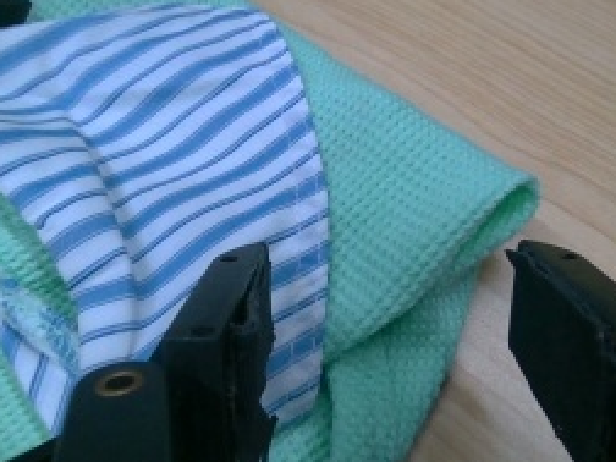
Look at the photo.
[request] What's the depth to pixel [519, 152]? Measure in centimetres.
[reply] approximately 15.1 cm
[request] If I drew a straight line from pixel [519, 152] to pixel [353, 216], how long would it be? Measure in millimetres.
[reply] approximately 69 mm
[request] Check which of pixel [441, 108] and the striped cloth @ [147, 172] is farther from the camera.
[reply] pixel [441, 108]
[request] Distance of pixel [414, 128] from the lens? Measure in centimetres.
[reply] approximately 11.9 cm
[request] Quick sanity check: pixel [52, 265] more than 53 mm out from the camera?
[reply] yes
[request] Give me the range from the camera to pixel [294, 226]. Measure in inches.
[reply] approximately 4.3 in
